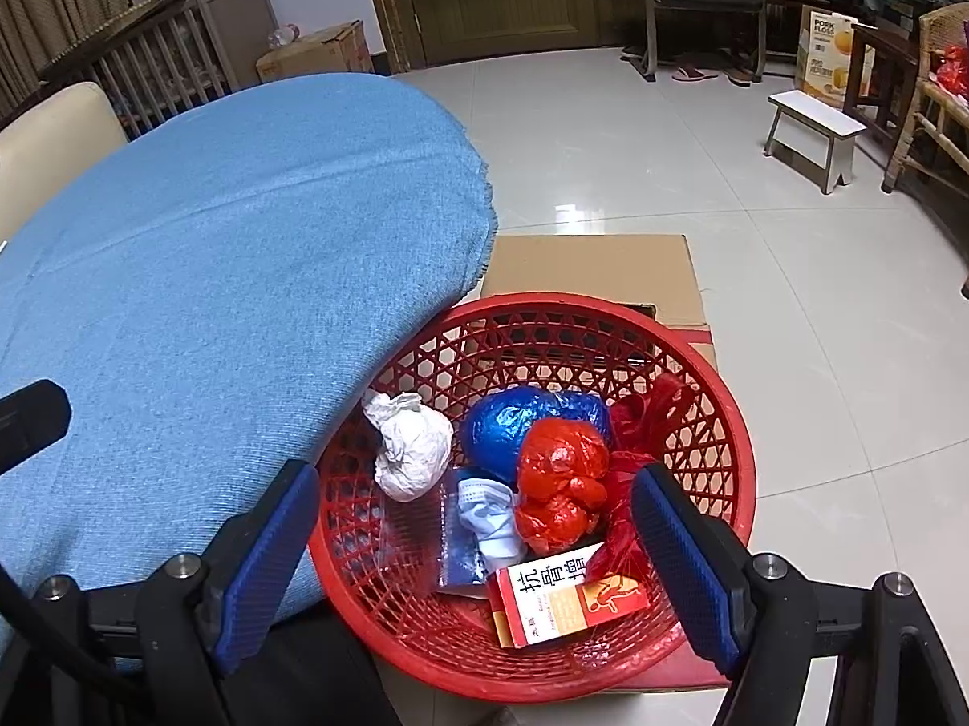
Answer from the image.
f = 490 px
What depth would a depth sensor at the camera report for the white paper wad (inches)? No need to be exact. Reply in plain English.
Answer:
The white paper wad is at a depth of 11 in.
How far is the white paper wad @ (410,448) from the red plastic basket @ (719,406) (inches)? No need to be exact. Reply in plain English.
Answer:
From the white paper wad to the red plastic basket it is 7 in.
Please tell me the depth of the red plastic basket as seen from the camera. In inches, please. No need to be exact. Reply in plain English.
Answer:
The z-distance from the camera to the red plastic basket is 10 in.
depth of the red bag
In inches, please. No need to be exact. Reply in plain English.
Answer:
The camera depth at the red bag is 10 in.
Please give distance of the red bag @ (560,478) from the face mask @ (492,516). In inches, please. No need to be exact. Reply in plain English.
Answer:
From the red bag to the face mask it is 2 in.
